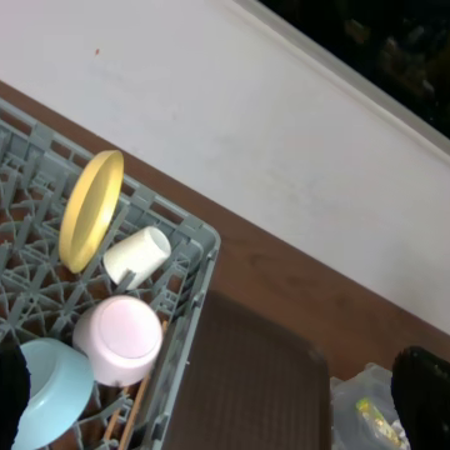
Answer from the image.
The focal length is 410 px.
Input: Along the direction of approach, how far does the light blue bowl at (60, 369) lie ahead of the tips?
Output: approximately 9.7 inches
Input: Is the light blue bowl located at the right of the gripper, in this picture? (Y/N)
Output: N
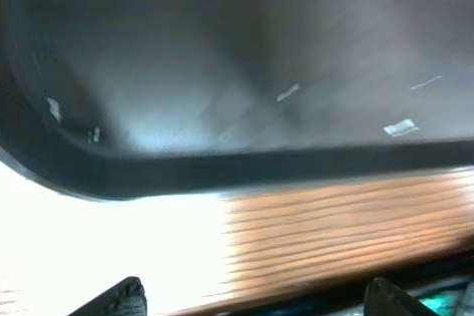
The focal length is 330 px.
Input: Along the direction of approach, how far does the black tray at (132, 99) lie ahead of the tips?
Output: approximately 2.1 inches
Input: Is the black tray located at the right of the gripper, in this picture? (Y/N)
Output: N
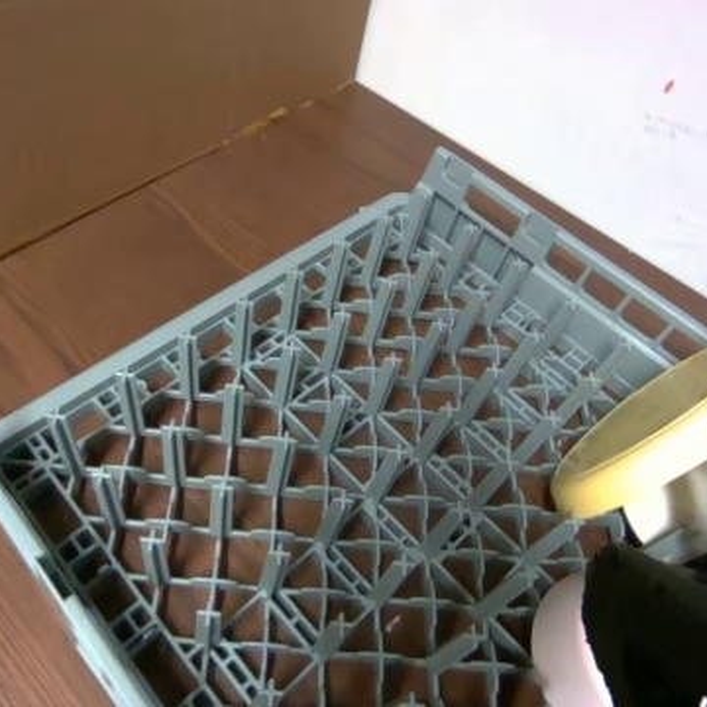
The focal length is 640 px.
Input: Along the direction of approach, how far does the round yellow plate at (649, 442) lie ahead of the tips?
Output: approximately 9.7 inches
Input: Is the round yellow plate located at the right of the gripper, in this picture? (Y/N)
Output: Y
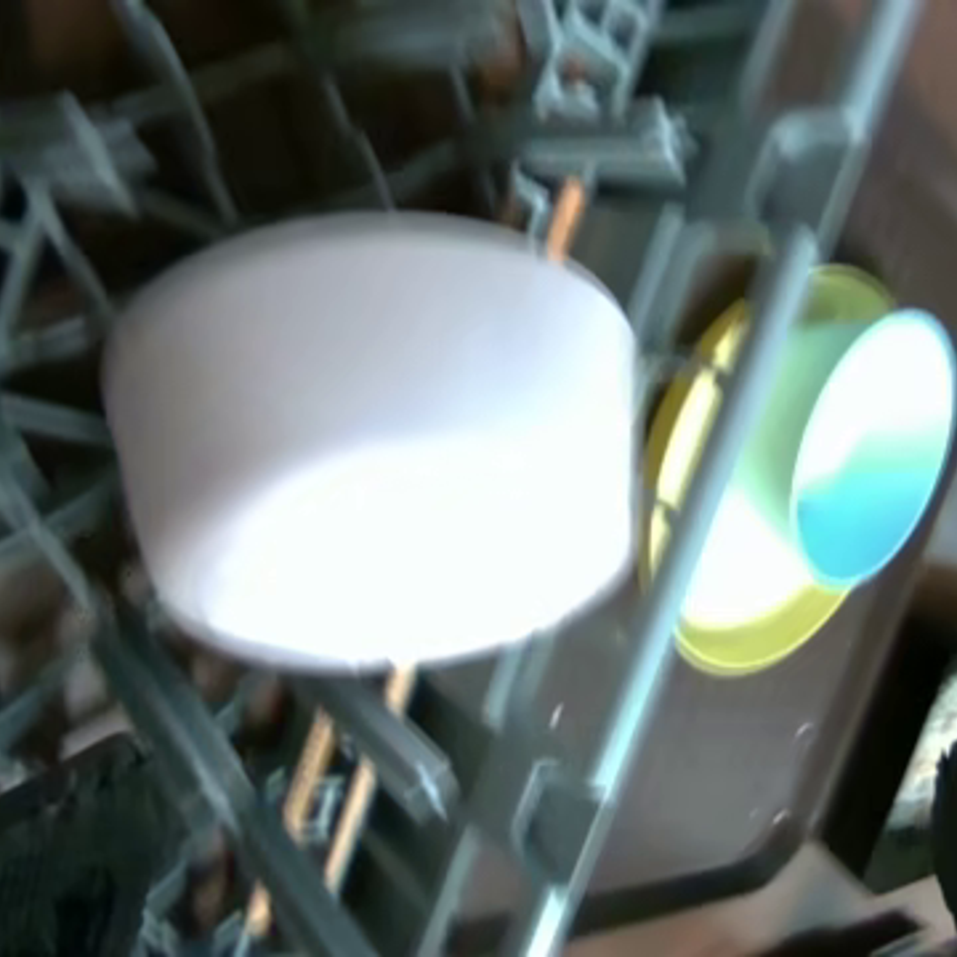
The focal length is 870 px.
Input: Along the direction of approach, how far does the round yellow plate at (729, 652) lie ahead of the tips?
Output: approximately 10.2 inches
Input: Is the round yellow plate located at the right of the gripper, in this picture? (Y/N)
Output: Y
